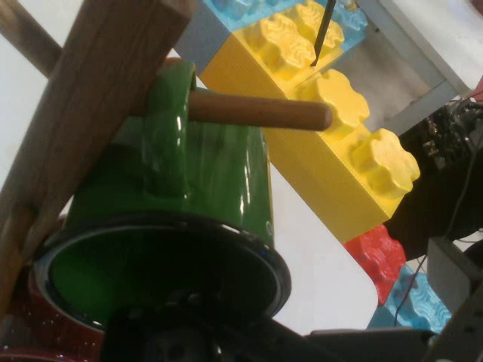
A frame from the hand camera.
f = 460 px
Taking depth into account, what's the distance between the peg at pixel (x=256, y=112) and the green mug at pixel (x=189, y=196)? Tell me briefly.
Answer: approx 3.3 centimetres
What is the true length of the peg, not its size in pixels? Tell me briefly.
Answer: It measures roughly 4.3 centimetres.
